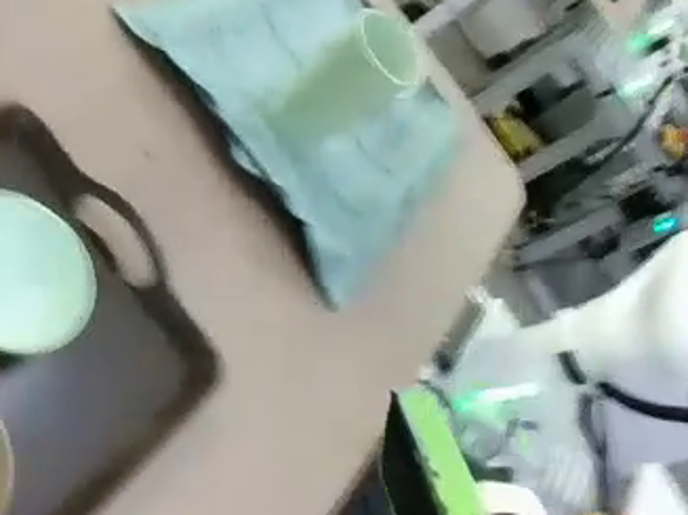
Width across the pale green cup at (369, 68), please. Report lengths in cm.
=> 8 cm
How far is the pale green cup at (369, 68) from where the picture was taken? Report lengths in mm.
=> 698 mm
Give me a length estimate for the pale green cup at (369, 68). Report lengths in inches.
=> 7 in
